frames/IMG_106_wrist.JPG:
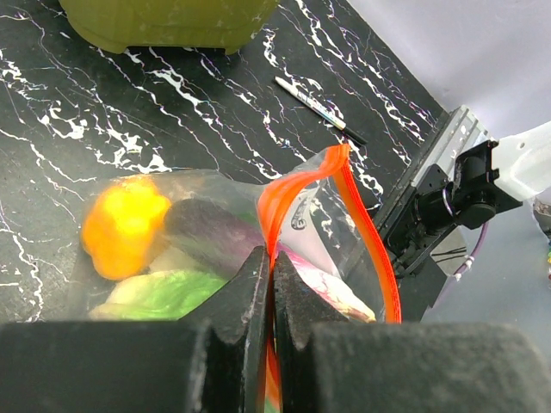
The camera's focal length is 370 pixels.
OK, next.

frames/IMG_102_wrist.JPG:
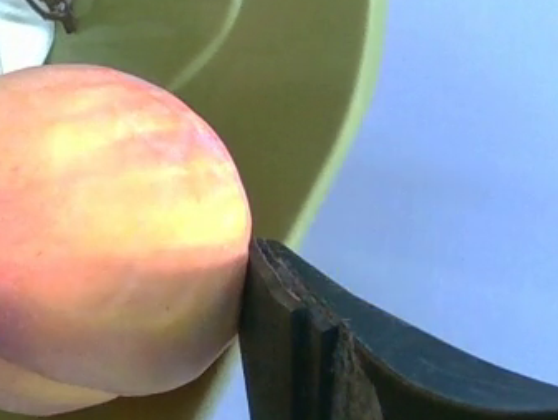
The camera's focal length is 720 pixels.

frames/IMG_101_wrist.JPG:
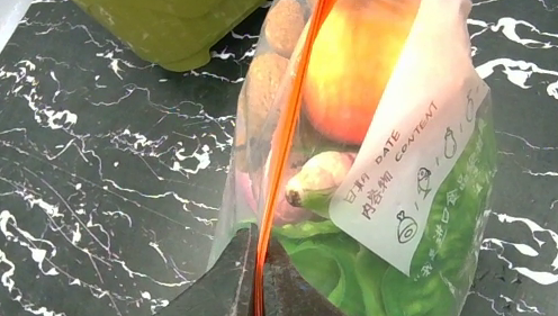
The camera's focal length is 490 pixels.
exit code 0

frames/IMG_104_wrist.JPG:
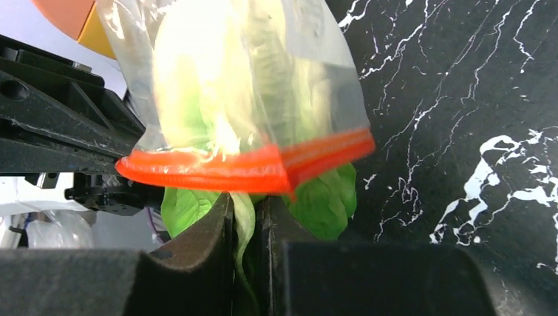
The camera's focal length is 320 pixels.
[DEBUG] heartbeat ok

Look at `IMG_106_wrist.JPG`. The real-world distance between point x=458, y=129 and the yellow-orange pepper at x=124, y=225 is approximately 0.632 m.
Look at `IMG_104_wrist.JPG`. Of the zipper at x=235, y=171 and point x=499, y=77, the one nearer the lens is the zipper at x=235, y=171.
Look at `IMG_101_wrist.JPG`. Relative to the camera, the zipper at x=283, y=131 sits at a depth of 0.138 m.
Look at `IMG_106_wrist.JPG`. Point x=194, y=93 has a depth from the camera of 0.453 m.
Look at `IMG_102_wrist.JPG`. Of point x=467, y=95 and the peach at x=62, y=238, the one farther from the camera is point x=467, y=95.
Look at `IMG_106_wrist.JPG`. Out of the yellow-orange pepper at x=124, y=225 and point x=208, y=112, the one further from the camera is point x=208, y=112.
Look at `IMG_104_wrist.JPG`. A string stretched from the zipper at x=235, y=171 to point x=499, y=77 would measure 0.220 m.
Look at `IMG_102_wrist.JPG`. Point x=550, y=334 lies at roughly 0.307 m from the camera.
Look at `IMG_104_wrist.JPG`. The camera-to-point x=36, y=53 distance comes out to 0.168 m.
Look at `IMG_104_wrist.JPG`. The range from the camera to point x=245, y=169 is 0.110 m.
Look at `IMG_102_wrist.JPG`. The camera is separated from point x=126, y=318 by 0.112 m.
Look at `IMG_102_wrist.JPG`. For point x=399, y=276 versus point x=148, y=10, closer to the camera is point x=148, y=10.
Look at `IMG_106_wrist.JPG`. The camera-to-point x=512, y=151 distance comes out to 0.419 m.
